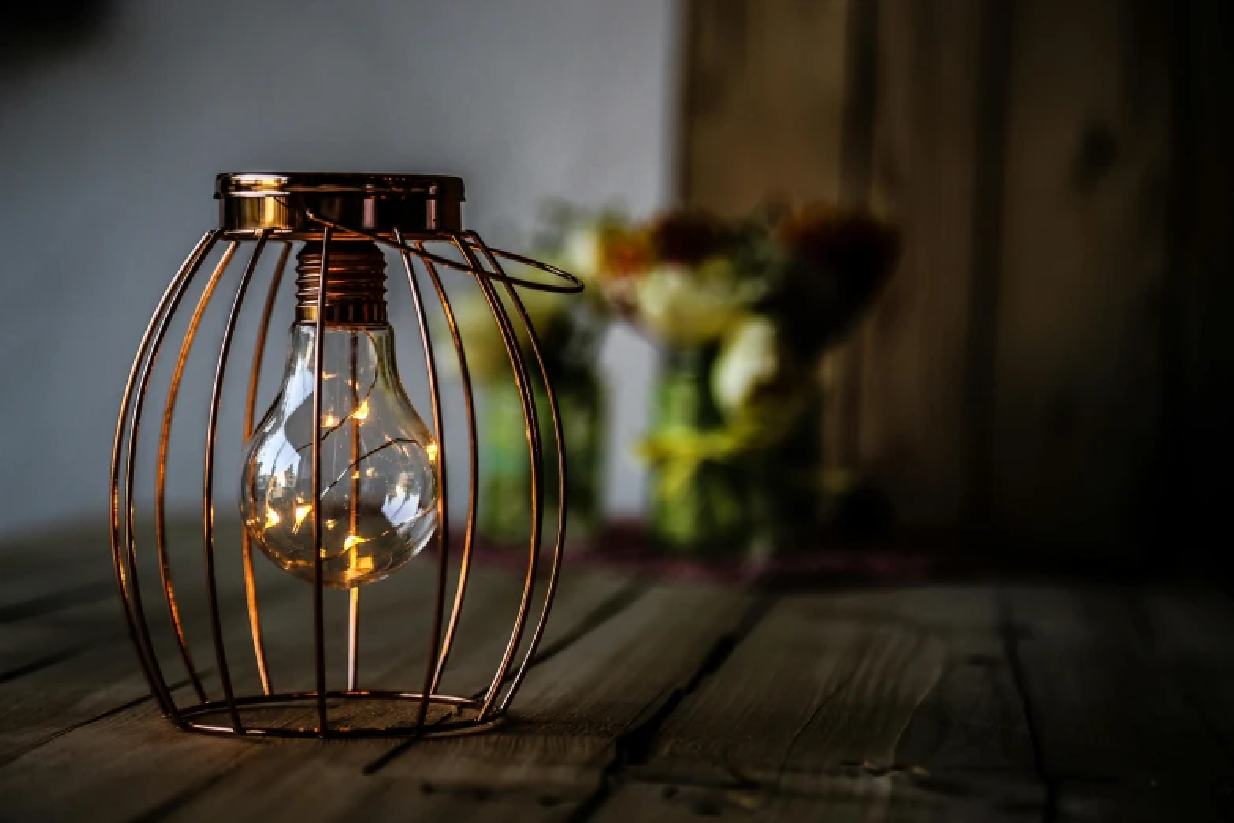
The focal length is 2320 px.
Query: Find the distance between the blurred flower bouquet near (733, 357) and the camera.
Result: 1.149 metres
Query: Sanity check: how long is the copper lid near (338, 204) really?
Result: 0.075 metres
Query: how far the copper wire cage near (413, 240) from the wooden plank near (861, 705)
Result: 0.234 metres
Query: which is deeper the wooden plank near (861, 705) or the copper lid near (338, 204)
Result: The wooden plank
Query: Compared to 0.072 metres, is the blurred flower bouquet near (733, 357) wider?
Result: Yep
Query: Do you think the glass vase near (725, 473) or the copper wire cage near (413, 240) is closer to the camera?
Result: The copper wire cage
